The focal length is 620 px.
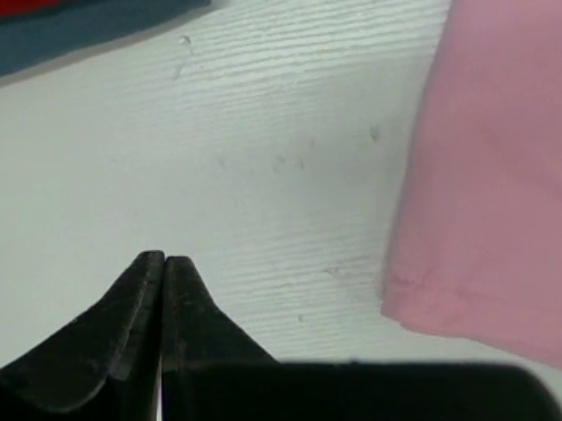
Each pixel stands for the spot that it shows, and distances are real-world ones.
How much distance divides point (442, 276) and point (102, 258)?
0.585 ft

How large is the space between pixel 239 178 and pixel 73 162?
93 millimetres

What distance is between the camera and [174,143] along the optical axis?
0.317m

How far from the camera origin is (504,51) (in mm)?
290

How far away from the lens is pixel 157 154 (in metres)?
0.319

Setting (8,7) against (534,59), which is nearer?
(8,7)

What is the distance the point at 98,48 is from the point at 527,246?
0.231 metres

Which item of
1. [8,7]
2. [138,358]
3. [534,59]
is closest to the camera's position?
[138,358]

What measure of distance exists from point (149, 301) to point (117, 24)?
202 mm

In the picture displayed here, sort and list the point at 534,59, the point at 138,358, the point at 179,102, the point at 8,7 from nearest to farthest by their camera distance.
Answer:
the point at 138,358, the point at 8,7, the point at 534,59, the point at 179,102

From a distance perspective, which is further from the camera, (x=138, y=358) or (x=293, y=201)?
(x=293, y=201)

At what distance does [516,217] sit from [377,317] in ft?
0.266

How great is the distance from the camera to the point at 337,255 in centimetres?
32.0

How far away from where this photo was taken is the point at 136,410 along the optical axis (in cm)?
6.9

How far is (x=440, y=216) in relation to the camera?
1.014ft

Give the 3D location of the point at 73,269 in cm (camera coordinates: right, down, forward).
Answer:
(-11.8, 3.4, 34.1)

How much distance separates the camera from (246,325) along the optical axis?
0.335 m

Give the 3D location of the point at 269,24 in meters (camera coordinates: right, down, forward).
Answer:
(-0.006, -0.090, 0.298)

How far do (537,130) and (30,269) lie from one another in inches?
10.75

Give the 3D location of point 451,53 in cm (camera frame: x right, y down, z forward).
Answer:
(7.6, -7.2, 29.2)

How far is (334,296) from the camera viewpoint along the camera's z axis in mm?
325

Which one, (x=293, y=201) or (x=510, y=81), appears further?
(x=293, y=201)

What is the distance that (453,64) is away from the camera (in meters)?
0.293
